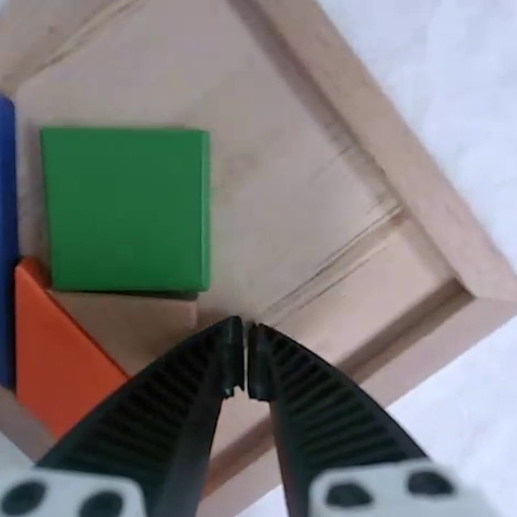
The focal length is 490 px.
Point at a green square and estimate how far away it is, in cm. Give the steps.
Pixel: (127, 190)
Endpoints: (47, 209), (209, 209)
Size in pixels = 209 - 47 = 162 px
Real size ≈ 3.6 cm
Distance from the camera = focal length * real size / size in pixels = 490 * 3.6 / 162 = 10.9 cm
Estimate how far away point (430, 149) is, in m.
0.11
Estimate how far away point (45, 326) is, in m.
0.12
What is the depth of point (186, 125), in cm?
11.1
